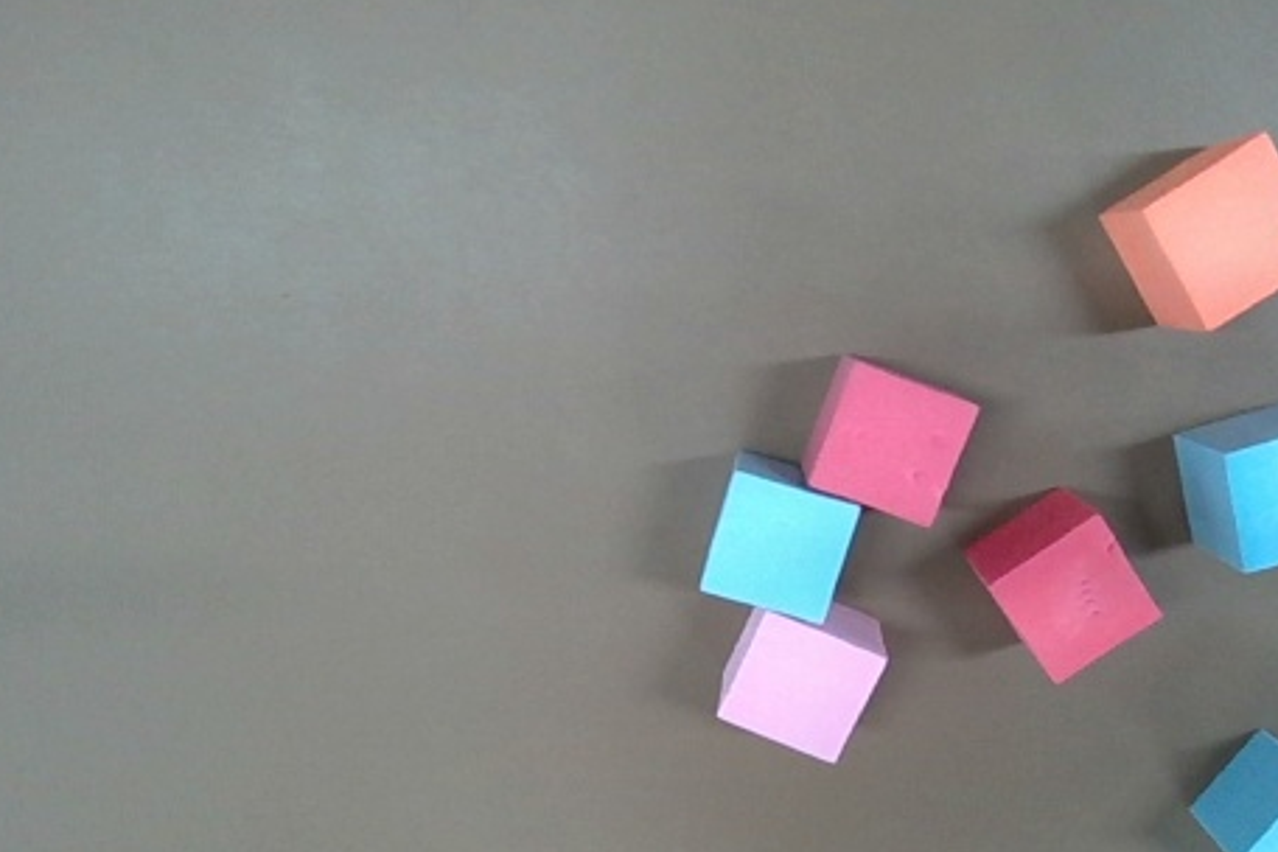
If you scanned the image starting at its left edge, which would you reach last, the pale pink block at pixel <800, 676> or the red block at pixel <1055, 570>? the red block
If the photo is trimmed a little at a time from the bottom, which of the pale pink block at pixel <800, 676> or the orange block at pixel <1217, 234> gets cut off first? the pale pink block
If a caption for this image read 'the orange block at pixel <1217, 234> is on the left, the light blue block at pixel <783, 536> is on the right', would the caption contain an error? yes
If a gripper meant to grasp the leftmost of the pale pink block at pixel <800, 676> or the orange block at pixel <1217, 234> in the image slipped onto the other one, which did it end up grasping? the orange block
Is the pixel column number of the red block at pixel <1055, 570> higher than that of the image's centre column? yes
